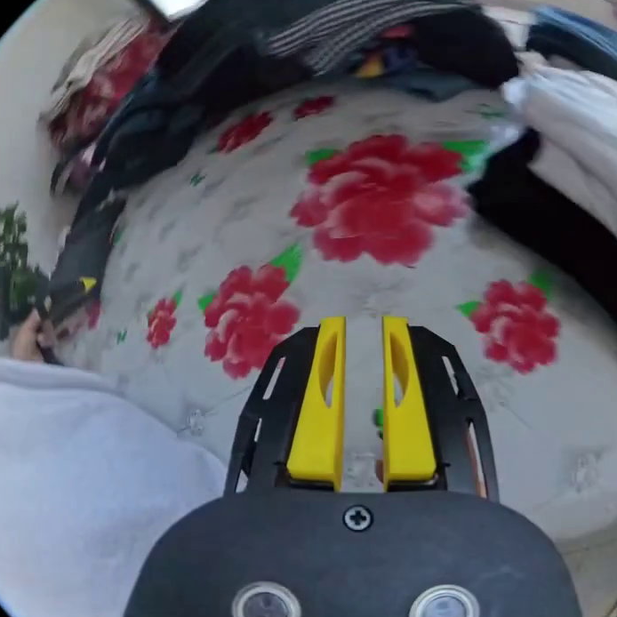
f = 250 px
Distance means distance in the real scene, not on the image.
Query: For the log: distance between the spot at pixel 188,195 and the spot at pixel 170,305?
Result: Roughly 241 millimeters.
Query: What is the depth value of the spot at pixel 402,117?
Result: Roughly 296 millimeters.
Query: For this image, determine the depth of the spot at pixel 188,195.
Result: Roughly 454 millimeters.
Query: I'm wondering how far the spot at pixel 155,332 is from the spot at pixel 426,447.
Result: Roughly 399 millimeters.
